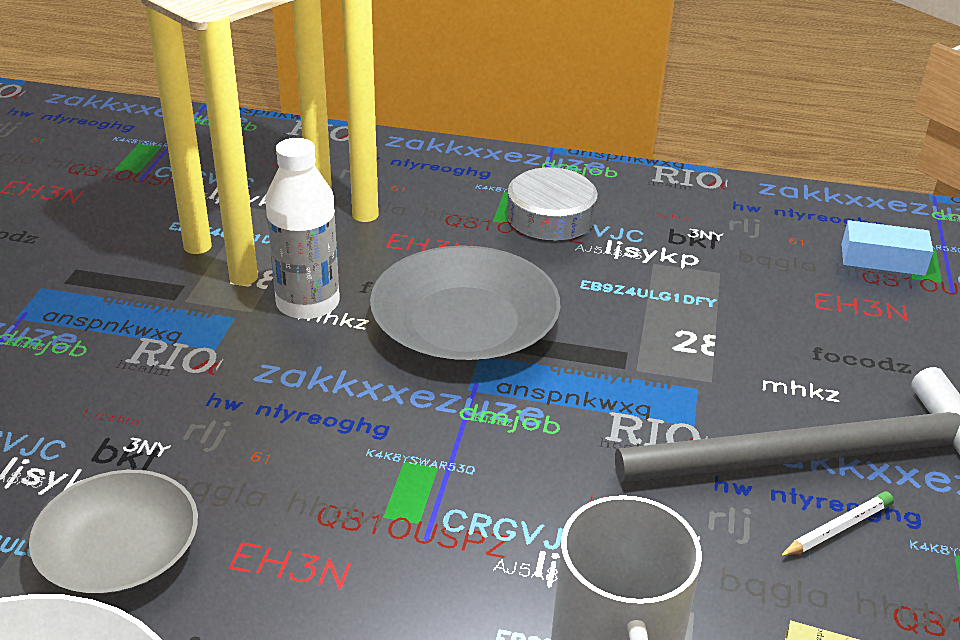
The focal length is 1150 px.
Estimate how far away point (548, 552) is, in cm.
78.5
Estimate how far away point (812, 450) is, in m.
0.844
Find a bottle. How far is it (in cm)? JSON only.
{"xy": [302, 234], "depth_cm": 92.9}
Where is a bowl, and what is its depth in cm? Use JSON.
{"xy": [113, 531], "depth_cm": 78.4}
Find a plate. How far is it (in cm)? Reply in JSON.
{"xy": [465, 302], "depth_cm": 99.9}
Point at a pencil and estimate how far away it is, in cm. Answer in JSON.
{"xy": [840, 523], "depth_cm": 79.9}
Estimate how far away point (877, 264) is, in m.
1.059
